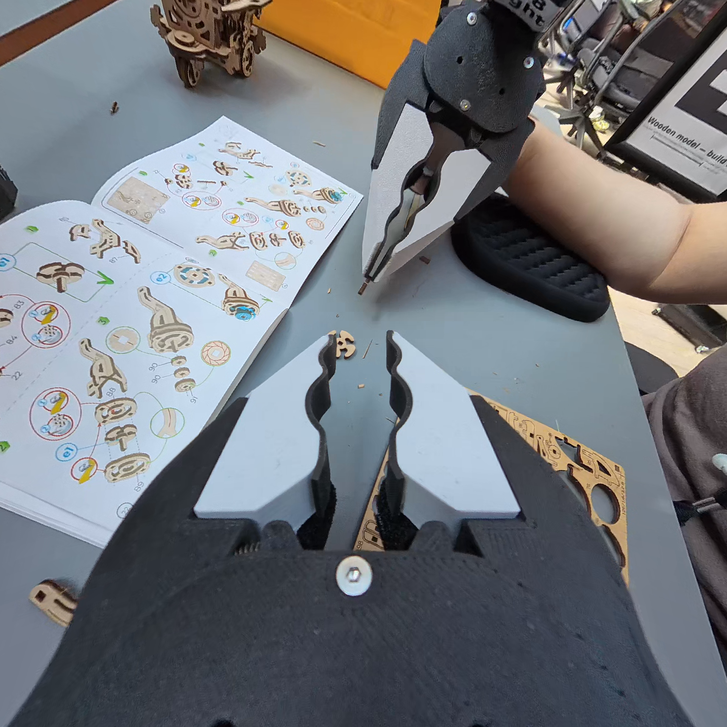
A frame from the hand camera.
<question>I'd like to know the distance between the surface at x=454, y=186 and the surface at x=679, y=10.
Options: 2989 mm | 1805 mm</question>
<answer>2989 mm</answer>
<question>I'd like to know the distance between the surface at x=144, y=115 and the surface at x=418, y=248.
Options: 456 mm | 248 mm | 135 mm | 838 mm</question>
<answer>248 mm</answer>
<question>I'd like to know the distance between the surface at x=121, y=0 and the surface at x=77, y=197.
Options: 162 mm | 270 mm</question>
<answer>270 mm</answer>
<question>Camera-to-surface at x=144, y=115 range?
Options: 134 mm | 244 mm | 446 mm</question>
<answer>244 mm</answer>
